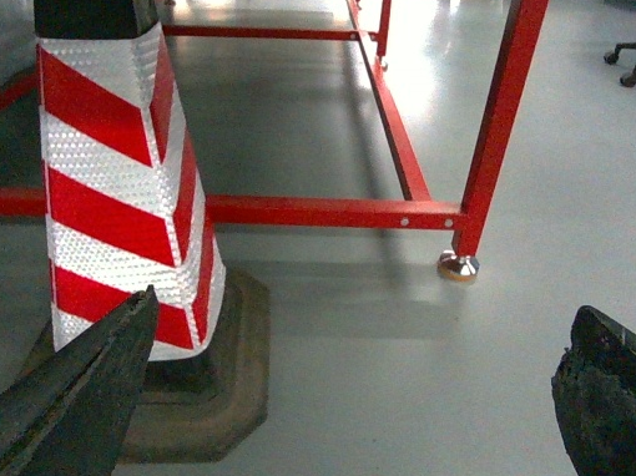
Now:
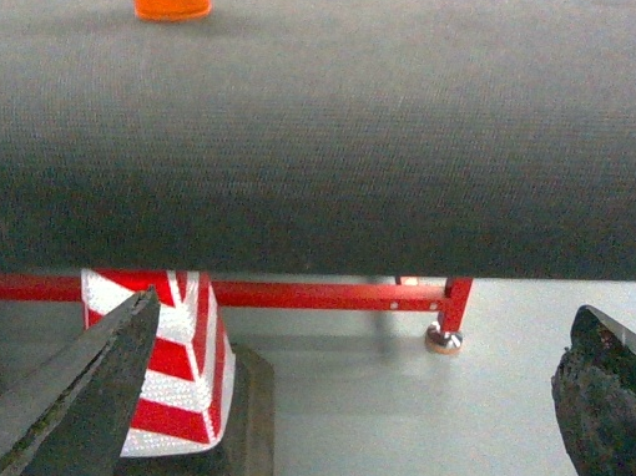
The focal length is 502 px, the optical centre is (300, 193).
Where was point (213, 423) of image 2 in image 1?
[198, 325]
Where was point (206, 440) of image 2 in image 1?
[189, 345]
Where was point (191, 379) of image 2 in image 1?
[171, 263]
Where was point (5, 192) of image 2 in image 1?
out of view
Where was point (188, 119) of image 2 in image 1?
out of view
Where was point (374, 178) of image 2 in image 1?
out of view
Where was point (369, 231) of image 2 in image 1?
out of view
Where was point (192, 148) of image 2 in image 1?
out of view
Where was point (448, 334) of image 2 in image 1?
[463, 259]
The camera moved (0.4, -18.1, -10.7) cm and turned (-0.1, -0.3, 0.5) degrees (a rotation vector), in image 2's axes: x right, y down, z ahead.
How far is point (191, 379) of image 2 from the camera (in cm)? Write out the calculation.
Same point in image 1: (171, 263)
Lens distortion: small
Without the rotation = (171, 263) rotated by (0.1, 0.3, -0.5) degrees = (174, 263)
Disparity in y = 263 − 379 = -116 px
Pixels from centre = 263 − 193 = 70 px
Depth = (focal length × move down − pixels from centre × move ahead) ÷ disparity = (502 × (-18.1) − 70 × (-10.7)) ÷ (-116) = (-9086.2 − (-749)) ÷ (-116) = -8337.2 ÷ (-116) = 71.9 cm
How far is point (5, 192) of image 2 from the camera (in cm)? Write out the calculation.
Same point in image 1: out of view, so can't triangulate
Depth by eye ≈ 19.2 cm
